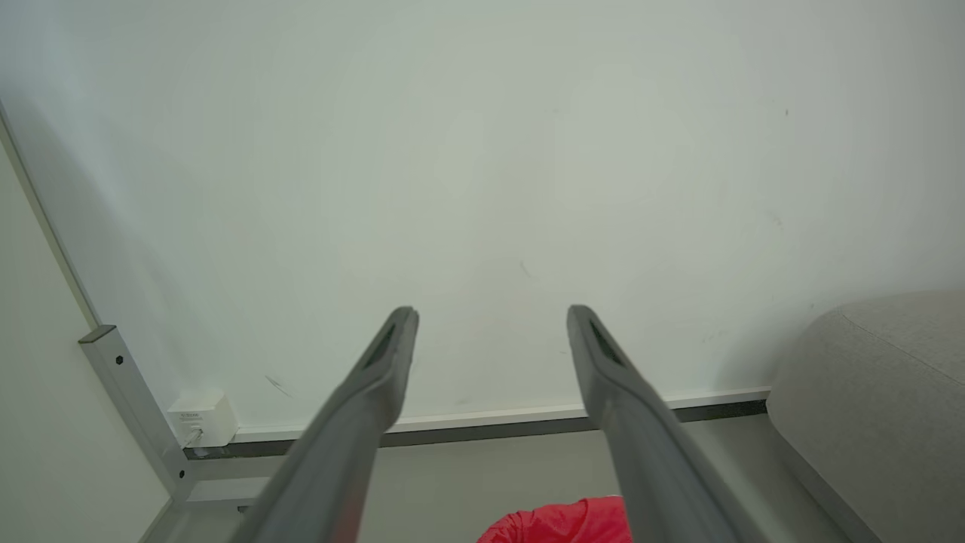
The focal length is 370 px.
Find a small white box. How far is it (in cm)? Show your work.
Pixel: (199, 412)
Edges: (198, 392), (206, 446)
Apparent size = √((206 - 198)² + (446 - 392)²) = 55 px
Actual size ≈ 10.5 cm
Depth = focal length · actual size / apparent size = 370 · 10.5 / 55 = 70.6 cm
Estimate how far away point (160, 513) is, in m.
0.543
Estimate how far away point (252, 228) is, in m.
0.567
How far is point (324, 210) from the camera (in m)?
0.563
